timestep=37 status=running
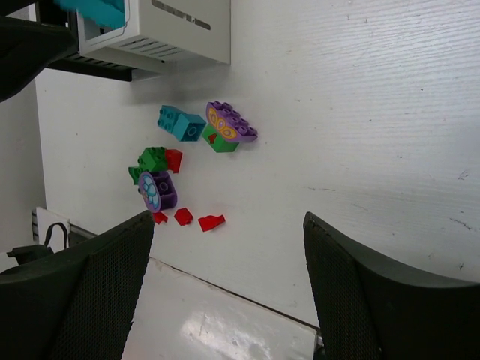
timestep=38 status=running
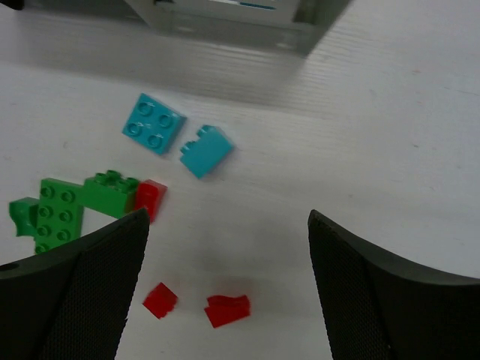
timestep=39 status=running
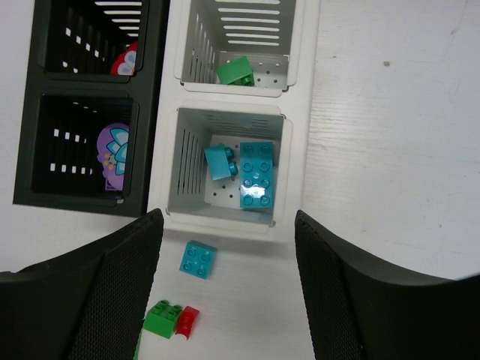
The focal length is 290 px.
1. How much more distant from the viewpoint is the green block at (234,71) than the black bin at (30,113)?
roughly 5.5 cm
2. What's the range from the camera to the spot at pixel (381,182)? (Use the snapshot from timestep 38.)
roughly 22.2 cm
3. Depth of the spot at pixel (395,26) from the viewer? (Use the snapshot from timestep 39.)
roughly 31.5 cm
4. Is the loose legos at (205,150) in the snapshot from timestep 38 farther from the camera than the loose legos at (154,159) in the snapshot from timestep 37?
nope
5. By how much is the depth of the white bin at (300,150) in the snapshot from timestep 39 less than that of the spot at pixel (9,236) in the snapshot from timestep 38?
4.5 cm
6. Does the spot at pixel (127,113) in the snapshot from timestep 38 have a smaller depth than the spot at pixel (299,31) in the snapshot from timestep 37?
yep
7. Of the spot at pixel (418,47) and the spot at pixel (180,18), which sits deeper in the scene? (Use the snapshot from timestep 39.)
the spot at pixel (418,47)
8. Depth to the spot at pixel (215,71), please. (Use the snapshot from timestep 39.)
roughly 30.3 cm
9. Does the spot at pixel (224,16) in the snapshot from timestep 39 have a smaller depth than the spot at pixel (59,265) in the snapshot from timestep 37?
nope
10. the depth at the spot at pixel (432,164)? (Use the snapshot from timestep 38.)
roughly 21.8 cm
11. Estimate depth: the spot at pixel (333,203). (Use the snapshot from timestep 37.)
roughly 29.9 cm
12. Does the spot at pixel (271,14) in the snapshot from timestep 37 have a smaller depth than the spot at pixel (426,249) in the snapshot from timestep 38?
nope
